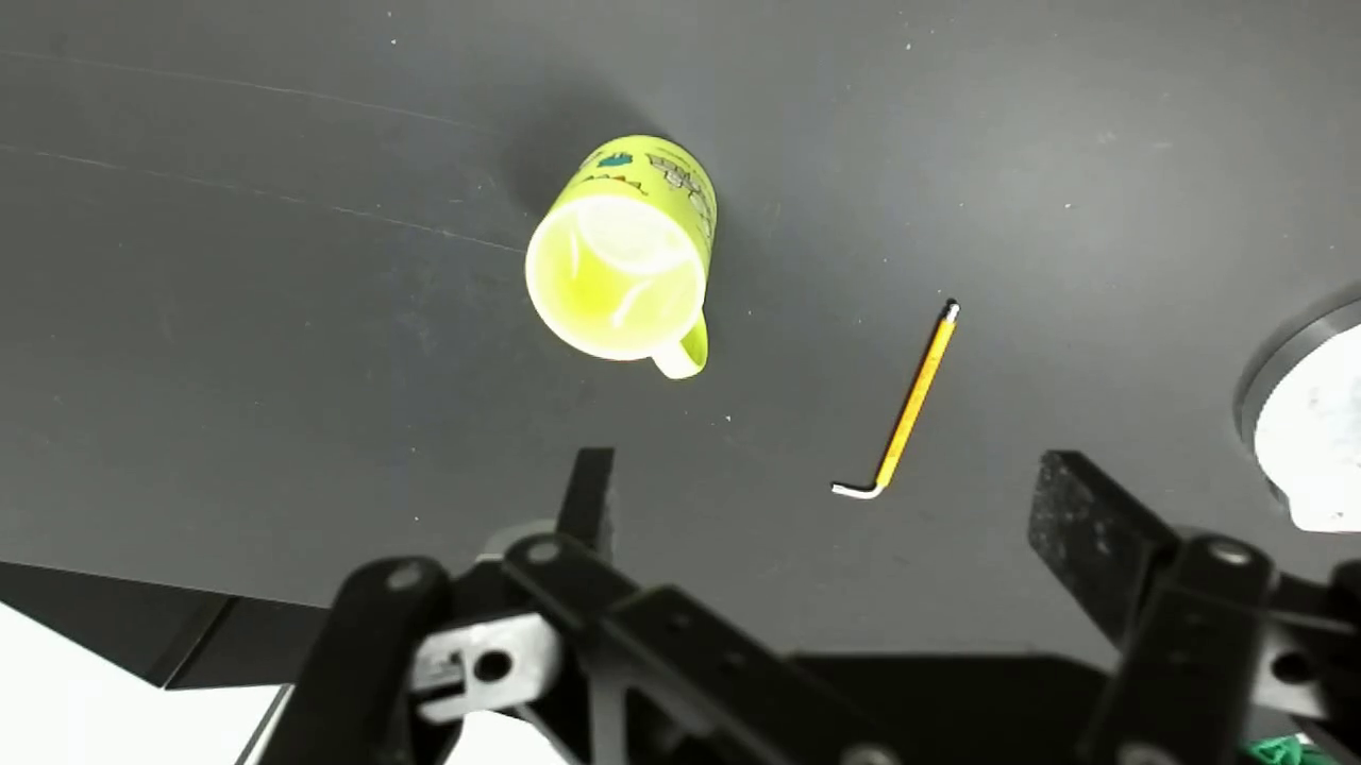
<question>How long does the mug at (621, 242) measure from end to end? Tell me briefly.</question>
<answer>I'd guess 0.122 m.</answer>
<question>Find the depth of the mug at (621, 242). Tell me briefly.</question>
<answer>Approximately 0.451 m.</answer>
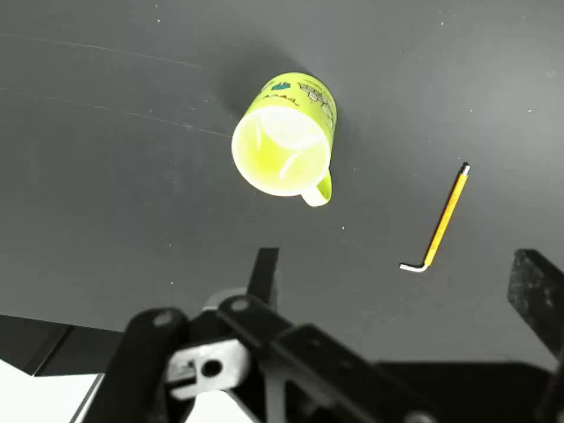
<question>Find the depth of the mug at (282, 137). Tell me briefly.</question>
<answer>Approximately 0.457 m.</answer>
